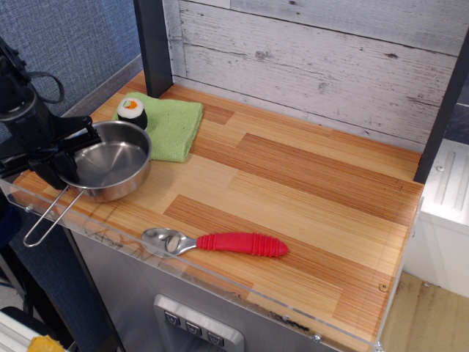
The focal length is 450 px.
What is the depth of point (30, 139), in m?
0.404
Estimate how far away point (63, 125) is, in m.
0.423
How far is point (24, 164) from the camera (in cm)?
42.9
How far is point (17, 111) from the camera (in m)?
0.375
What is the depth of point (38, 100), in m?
0.413
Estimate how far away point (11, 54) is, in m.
0.364
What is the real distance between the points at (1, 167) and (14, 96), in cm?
9.0
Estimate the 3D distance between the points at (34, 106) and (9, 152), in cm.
6.1
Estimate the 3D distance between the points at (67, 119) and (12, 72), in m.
0.072
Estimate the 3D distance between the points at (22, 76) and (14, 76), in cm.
0.8
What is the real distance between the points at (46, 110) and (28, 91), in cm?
3.9
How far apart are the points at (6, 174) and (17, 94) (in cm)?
9.8
